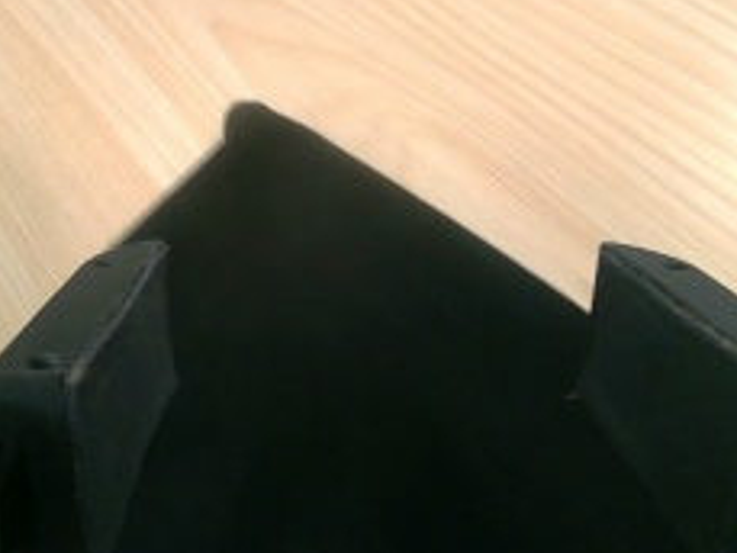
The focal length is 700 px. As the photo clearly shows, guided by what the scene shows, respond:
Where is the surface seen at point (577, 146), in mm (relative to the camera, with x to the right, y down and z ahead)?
(64, -40, 218)

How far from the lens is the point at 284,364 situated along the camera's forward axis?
18.5 centimetres

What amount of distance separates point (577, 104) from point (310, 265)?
0.102 meters

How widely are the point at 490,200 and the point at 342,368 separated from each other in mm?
68

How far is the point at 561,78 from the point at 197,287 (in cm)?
13.6

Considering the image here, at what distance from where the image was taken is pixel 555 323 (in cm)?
18.8

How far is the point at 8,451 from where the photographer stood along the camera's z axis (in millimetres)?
67

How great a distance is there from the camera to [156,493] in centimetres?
16.9

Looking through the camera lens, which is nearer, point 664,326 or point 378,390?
point 664,326

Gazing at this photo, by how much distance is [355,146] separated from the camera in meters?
0.220

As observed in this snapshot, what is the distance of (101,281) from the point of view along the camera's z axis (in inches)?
3.43

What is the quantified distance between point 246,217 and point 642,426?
0.139m

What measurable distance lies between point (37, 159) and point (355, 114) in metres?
0.106

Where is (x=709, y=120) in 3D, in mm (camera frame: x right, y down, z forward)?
(105, -49, 223)

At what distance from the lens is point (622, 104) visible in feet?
0.743

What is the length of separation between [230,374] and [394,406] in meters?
0.043

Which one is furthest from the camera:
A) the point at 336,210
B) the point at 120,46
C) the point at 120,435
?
the point at 120,46

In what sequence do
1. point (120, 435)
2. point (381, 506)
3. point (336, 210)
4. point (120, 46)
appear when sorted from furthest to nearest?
point (120, 46) → point (336, 210) → point (381, 506) → point (120, 435)

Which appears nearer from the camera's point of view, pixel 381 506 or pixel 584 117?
pixel 381 506

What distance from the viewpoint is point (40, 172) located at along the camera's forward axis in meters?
0.217

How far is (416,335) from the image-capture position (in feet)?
0.616

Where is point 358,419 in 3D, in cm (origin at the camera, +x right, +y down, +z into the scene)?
(-0.3, 3.6, 17.8)

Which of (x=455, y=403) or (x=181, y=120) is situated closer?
(x=455, y=403)
